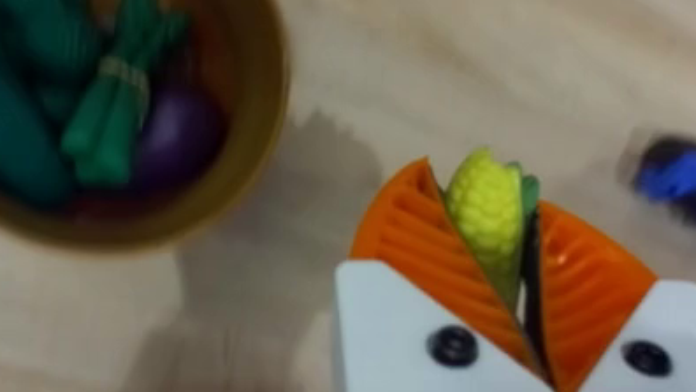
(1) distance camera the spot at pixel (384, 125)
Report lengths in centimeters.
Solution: Roughly 38.5 centimeters from the viewpoint.
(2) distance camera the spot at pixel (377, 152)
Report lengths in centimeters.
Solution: Roughly 38.3 centimeters from the viewpoint.
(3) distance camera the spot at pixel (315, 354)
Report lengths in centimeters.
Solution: Roughly 36.5 centimeters from the viewpoint.
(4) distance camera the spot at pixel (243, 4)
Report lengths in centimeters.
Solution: Roughly 30.4 centimeters from the viewpoint.
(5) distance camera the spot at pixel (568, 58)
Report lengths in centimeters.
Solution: Roughly 43.5 centimeters from the viewpoint.
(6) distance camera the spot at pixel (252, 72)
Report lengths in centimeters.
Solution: Roughly 31.3 centimeters from the viewpoint.
